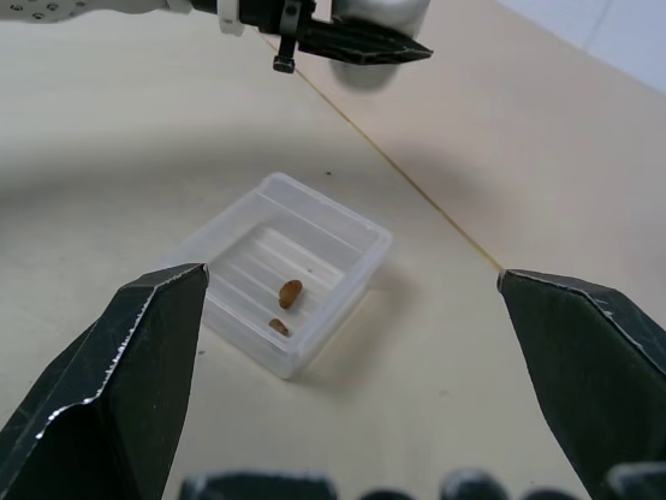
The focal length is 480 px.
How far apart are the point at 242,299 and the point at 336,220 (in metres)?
0.087

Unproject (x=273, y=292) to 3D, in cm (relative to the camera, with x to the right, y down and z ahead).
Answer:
(-3.6, 2.6, 28.6)

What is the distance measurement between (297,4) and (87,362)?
0.258 m

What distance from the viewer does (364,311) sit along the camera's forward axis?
28.5 cm

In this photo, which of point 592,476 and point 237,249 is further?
point 237,249

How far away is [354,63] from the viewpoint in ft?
0.974

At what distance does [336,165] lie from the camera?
1.240 feet

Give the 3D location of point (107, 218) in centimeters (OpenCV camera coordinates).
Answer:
(-15.1, -2.1, 31.0)

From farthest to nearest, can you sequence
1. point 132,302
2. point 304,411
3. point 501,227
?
1. point 501,227
2. point 304,411
3. point 132,302

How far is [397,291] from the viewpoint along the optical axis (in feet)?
0.985

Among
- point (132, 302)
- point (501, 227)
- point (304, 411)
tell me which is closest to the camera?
point (132, 302)

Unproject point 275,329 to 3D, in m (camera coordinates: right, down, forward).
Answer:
(-0.032, 0.044, 0.263)

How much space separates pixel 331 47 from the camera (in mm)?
286

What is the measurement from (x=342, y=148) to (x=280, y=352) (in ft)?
0.665

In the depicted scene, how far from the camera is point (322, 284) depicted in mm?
296

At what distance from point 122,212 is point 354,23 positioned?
0.638 ft

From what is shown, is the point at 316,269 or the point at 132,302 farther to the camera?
the point at 316,269

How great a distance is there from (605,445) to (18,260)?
308 mm

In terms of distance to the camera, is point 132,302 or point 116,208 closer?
point 132,302

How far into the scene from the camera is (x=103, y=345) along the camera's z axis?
64 millimetres

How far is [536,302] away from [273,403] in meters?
0.177

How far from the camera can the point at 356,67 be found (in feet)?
1.026

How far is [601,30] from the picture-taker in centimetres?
59.7
